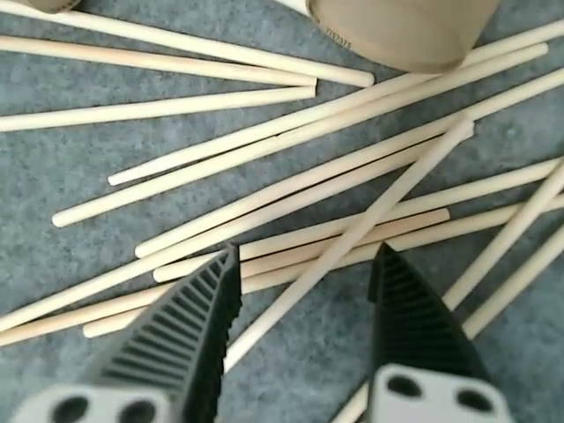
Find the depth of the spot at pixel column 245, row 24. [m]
0.142
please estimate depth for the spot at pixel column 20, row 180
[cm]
14.8
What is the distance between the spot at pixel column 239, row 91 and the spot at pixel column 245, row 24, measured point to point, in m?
0.024
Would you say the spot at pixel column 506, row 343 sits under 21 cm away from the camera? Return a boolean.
True
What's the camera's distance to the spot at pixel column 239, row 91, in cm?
14.2
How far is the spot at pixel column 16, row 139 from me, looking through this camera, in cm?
14.8
